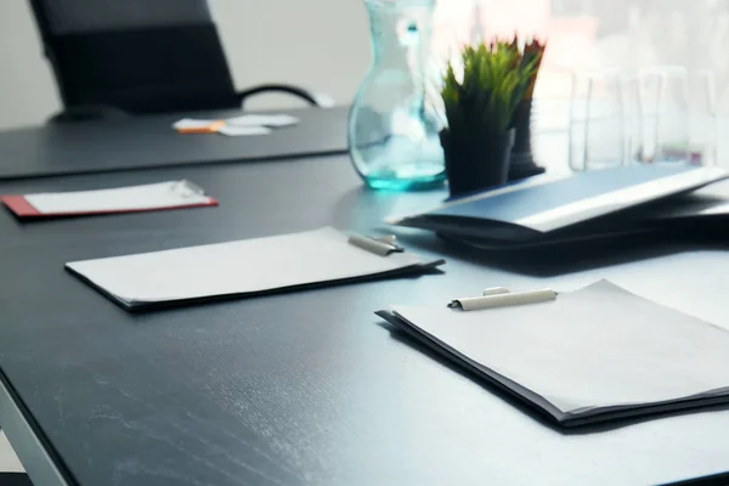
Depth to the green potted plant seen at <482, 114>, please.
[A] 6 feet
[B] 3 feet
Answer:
[A]
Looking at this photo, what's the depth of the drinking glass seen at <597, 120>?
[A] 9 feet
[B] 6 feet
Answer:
[B]
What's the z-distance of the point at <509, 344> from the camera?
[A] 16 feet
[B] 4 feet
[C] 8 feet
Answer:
[B]
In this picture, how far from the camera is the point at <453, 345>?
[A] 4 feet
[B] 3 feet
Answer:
[A]
